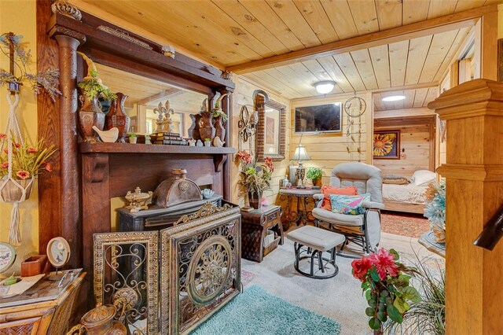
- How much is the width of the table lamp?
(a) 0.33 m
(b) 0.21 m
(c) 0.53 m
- (b) 0.21 m
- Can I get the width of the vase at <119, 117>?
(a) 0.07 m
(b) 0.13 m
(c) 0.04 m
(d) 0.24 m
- (b) 0.13 m
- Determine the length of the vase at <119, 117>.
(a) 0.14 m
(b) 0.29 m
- (b) 0.29 m
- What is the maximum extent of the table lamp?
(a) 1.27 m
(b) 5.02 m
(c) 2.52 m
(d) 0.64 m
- (d) 0.64 m
